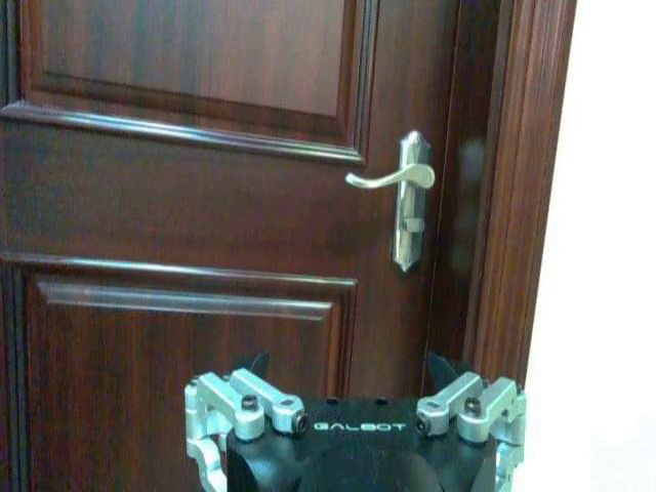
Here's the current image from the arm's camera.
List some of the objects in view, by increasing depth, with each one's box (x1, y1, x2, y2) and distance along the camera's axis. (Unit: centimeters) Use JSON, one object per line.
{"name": "silver door handle", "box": [345, 131, 436, 273], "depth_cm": 41.8}
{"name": "brown wooden door", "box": [0, 0, 458, 491], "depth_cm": 42.0}

